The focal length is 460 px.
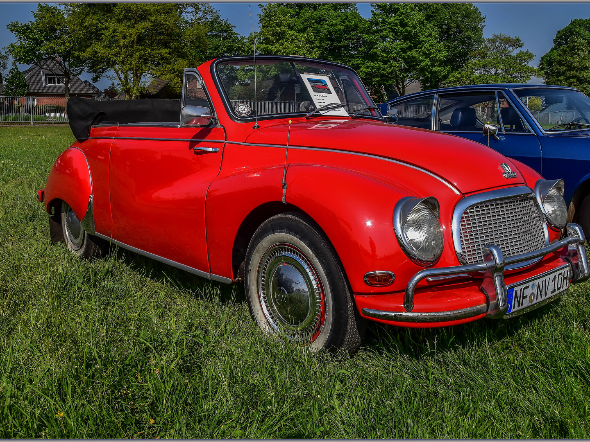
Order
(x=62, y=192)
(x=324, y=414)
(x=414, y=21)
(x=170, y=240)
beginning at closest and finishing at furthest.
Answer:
(x=324, y=414) → (x=170, y=240) → (x=62, y=192) → (x=414, y=21)

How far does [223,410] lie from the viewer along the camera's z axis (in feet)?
6.70

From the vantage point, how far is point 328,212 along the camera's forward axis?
2322 millimetres

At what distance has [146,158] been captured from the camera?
3680 mm

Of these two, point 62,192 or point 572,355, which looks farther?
point 62,192

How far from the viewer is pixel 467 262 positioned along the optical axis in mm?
2284

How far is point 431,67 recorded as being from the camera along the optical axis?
42.1m

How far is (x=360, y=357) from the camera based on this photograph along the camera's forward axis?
2.57 m

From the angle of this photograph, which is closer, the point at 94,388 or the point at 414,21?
the point at 94,388

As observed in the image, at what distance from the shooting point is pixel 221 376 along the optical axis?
2247 millimetres

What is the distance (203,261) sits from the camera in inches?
125

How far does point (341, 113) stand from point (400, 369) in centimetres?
202

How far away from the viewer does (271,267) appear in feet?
8.97

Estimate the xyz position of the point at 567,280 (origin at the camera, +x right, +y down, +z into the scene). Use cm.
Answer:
(156, 34, 258)

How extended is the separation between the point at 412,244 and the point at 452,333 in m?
0.84

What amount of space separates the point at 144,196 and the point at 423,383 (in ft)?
8.16

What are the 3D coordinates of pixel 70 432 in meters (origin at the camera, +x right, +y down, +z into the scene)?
(-0.93, 0.88, 1.93)

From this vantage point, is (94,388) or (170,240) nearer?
(94,388)

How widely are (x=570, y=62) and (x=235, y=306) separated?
178ft

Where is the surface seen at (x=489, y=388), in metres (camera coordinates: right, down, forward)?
(0.94, 0.81, 2.20)

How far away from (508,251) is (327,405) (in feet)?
4.16

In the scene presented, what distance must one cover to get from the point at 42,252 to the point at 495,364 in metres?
4.12

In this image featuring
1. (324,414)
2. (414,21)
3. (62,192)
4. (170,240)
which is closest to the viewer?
(324,414)
